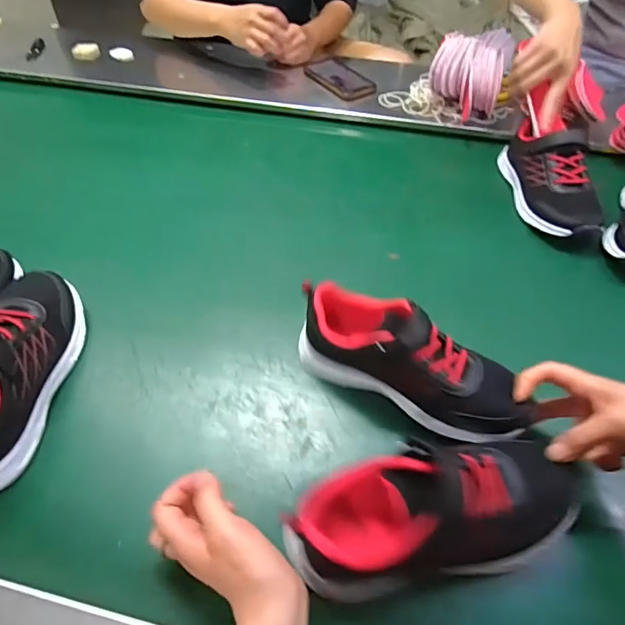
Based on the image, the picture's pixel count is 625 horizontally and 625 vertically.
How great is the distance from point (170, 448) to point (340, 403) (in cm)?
17.2

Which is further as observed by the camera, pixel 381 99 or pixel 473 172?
pixel 381 99

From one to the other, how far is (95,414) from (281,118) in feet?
2.107

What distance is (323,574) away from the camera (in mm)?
340

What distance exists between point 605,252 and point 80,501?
0.669 meters

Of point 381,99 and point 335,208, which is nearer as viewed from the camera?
point 335,208

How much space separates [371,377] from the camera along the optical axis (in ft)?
1.488

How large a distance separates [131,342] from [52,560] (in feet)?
0.729

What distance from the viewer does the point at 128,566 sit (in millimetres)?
361

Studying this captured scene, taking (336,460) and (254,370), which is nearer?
(336,460)

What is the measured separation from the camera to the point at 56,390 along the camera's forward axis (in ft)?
1.487

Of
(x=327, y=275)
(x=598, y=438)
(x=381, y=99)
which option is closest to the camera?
(x=598, y=438)

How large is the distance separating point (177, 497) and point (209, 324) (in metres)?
0.236

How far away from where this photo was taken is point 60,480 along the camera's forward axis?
0.401 meters

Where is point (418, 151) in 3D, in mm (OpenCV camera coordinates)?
(186, -281, 778)

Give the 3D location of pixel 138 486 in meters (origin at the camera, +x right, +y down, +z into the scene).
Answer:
(-0.158, 0.157, 0.402)

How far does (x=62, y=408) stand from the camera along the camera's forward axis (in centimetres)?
44.7

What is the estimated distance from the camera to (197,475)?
0.338 meters

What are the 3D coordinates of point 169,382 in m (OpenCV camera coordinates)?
(-0.152, 0.075, 0.473)

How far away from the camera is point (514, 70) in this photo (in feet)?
2.134

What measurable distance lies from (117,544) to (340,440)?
212 mm

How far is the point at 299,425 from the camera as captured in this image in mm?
442

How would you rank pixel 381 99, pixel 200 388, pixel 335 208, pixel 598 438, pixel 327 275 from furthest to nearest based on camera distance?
pixel 381 99 > pixel 335 208 > pixel 327 275 > pixel 200 388 > pixel 598 438
